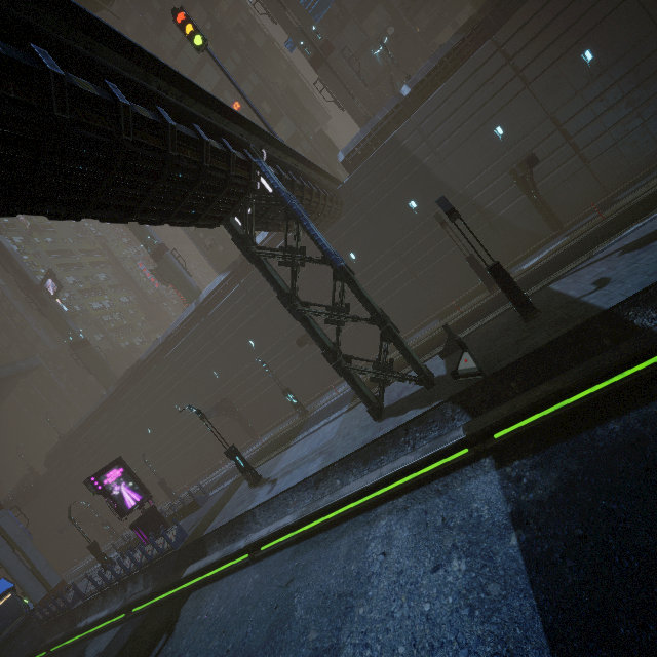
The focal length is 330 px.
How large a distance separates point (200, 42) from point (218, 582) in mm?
25892

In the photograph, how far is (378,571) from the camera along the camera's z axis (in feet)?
27.0

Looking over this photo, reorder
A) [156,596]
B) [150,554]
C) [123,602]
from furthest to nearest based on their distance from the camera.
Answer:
1. [150,554]
2. [123,602]
3. [156,596]

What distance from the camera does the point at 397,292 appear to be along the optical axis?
25172mm

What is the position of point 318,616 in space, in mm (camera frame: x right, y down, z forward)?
(-246, 7259, 8281)

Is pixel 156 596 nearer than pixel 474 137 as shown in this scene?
Yes

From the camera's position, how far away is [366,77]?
1212 inches

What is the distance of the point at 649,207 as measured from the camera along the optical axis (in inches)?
540

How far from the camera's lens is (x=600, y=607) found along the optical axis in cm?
478

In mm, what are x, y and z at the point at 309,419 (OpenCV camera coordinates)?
(-1318, 6305, 22797)

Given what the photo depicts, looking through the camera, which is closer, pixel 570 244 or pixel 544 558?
pixel 544 558

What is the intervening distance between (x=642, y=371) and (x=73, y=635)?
30.5 metres

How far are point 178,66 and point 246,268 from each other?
2561cm

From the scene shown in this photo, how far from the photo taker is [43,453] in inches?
2429

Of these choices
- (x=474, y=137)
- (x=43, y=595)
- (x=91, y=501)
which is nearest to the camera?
(x=474, y=137)

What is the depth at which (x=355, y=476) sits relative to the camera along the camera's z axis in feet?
40.9

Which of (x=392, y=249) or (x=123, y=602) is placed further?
(x=392, y=249)

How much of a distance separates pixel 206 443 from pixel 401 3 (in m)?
46.4

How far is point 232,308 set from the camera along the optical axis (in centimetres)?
2969

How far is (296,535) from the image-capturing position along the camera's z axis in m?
12.1

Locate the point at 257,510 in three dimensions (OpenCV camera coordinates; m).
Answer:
(-3.25, 8.29, 14.95)

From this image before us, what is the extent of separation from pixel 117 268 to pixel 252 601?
74812 mm

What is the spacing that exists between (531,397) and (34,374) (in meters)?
72.2
